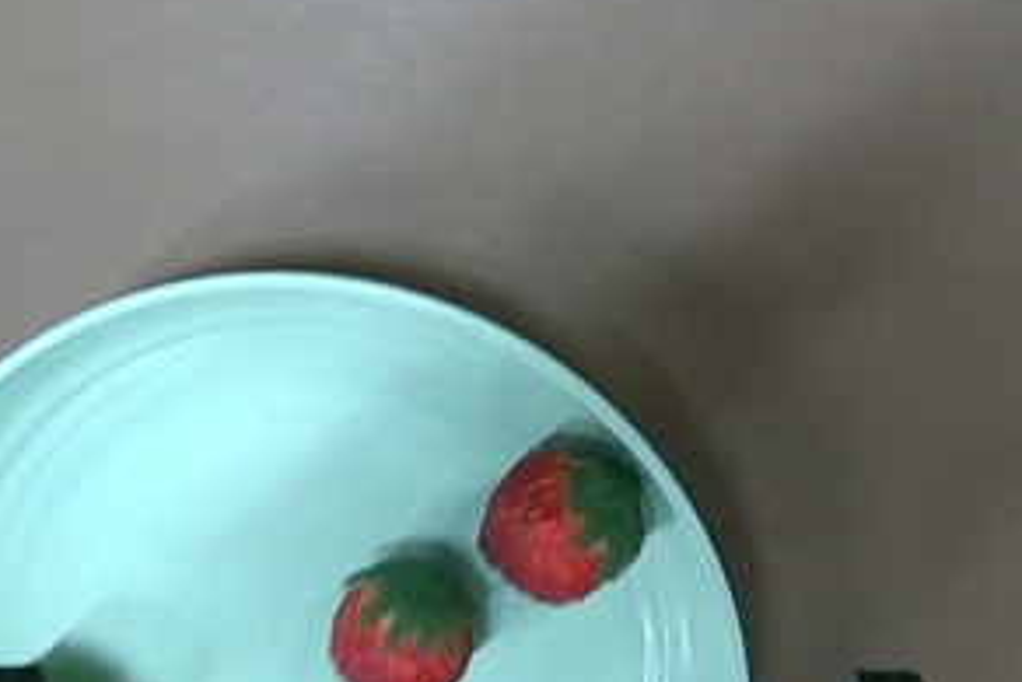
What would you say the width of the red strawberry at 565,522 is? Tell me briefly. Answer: A grasp on the red strawberry at 565,522 requires a jaw opening of about 3.5 centimeters.
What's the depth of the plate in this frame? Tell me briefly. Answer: The plate has a depth from the camera of 30.3 centimeters.
